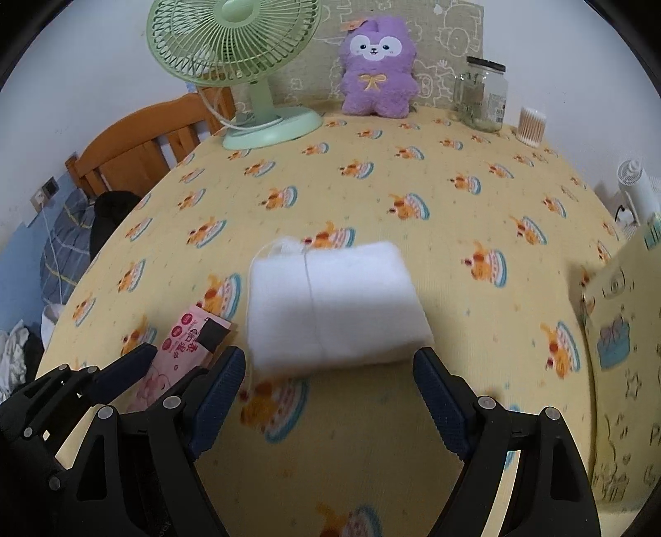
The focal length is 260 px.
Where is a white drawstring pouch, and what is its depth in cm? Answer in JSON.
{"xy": [343, 306], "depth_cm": 12.1}
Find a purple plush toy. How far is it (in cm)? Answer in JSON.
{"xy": [377, 77], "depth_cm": 31.5}
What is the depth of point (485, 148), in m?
0.28
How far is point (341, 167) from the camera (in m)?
0.26
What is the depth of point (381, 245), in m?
0.14
